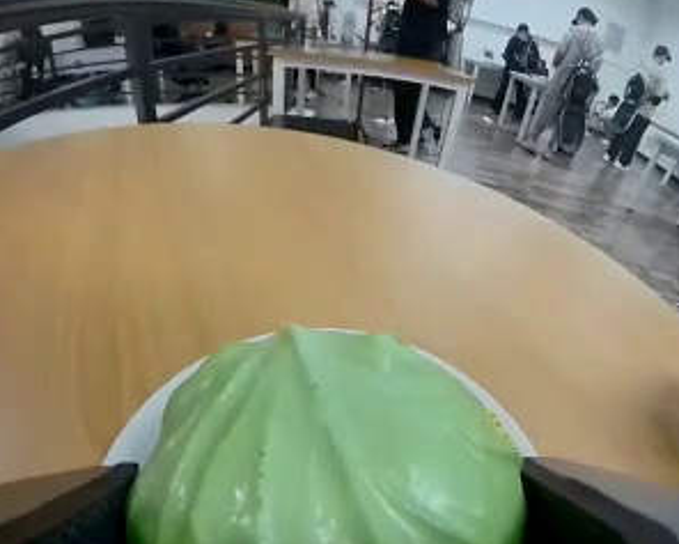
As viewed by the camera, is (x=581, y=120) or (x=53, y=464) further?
(x=581, y=120)

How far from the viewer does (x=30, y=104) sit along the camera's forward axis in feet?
1.774

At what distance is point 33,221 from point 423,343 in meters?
0.282

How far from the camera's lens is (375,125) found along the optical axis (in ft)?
11.259

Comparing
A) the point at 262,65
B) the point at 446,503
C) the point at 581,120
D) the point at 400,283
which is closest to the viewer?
the point at 446,503

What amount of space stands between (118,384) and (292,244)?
0.408 feet

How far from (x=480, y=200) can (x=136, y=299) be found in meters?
0.287

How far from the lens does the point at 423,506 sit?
0.225ft

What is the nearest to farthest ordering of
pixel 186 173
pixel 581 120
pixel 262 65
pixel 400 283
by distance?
pixel 400 283
pixel 186 173
pixel 262 65
pixel 581 120

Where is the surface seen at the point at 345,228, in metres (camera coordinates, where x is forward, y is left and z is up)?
(0.233, -0.004, 0.030)

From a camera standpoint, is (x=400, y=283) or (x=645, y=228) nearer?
(x=400, y=283)

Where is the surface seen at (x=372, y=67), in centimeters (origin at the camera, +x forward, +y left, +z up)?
(155.2, -16.3, 98.8)

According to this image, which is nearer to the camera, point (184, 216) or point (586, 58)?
point (184, 216)

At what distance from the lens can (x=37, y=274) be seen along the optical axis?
0.537 ft

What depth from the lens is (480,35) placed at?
5.036 meters

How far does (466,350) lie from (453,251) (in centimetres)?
8.7

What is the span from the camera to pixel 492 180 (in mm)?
2666

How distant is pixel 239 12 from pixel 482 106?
4.946m

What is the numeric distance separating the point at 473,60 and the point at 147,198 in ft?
20.978

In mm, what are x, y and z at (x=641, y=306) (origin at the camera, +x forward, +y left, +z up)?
(211, -224, -22)

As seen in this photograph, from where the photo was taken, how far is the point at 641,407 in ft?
0.452

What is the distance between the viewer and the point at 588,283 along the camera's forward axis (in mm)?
223

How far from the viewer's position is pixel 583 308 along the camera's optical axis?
0.197 meters
